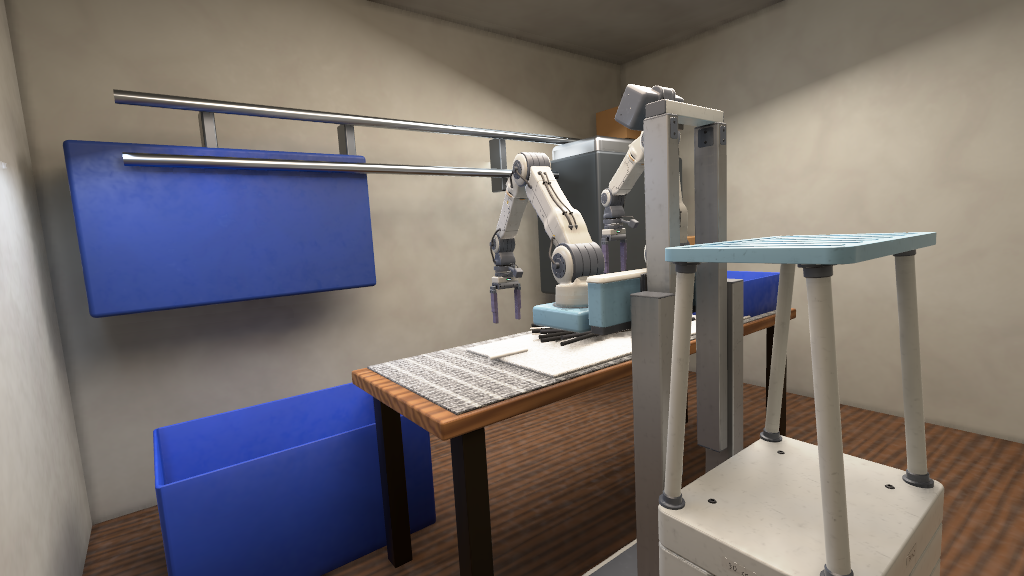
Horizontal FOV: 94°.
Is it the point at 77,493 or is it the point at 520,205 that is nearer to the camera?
the point at 520,205

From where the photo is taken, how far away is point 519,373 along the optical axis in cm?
149.9

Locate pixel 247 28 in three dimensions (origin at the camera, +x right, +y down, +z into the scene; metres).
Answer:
(-1.317, -1.292, 2.366)

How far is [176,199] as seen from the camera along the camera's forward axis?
194.8 centimetres

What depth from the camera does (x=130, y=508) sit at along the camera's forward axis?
2195 millimetres

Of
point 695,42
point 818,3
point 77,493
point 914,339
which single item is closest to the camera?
point 914,339

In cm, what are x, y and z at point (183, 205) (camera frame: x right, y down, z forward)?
(-135.7, -34.1, 196.3)

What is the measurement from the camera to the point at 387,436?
5.506 ft

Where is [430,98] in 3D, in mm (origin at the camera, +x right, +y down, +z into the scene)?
(-513, -1193, 2991)

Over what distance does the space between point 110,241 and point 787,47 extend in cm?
375.3

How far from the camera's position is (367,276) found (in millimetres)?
2454

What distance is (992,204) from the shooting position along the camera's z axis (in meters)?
2.372

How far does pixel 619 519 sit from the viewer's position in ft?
6.388

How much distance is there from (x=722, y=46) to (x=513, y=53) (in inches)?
57.87

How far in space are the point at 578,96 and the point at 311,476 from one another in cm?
326.6

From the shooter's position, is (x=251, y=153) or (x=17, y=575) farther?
(x=251, y=153)

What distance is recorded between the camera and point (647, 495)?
3.560 feet

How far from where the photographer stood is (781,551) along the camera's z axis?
0.821 meters

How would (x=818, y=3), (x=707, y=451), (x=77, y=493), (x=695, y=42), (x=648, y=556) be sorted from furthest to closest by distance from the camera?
(x=695, y=42), (x=818, y=3), (x=77, y=493), (x=707, y=451), (x=648, y=556)

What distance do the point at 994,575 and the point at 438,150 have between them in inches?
122.66

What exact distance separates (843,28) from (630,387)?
2.601 metres

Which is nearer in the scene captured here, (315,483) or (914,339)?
(914,339)

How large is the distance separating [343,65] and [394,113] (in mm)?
365
